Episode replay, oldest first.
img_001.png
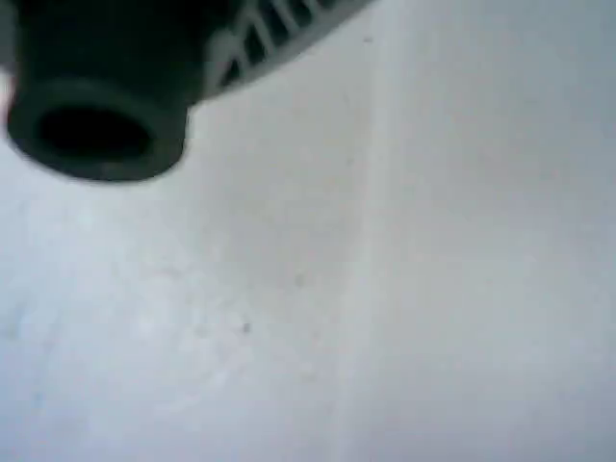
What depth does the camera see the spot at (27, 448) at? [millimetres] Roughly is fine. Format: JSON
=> {"estimate_mm": 222}
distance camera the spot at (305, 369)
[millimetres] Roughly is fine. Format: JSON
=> {"estimate_mm": 222}
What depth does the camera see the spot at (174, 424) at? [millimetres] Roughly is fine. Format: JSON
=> {"estimate_mm": 221}
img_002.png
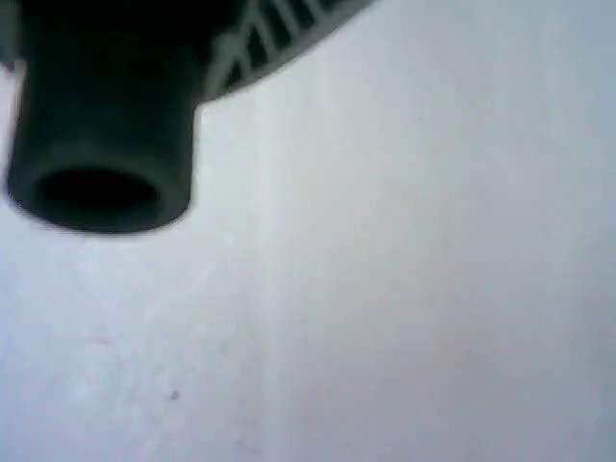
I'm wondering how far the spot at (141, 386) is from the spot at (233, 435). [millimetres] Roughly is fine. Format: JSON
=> {"estimate_mm": 64}
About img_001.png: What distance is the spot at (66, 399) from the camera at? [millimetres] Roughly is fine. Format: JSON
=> {"estimate_mm": 227}
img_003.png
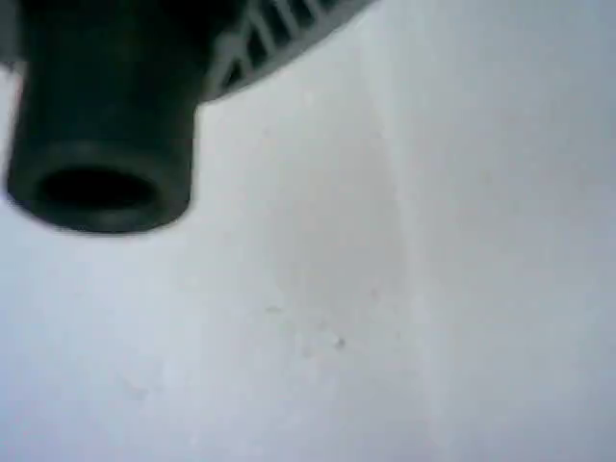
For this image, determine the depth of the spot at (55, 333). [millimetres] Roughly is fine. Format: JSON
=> {"estimate_mm": 274}
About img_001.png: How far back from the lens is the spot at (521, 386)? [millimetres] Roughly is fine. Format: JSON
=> {"estimate_mm": 211}
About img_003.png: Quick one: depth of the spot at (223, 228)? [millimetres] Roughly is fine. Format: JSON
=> {"estimate_mm": 271}
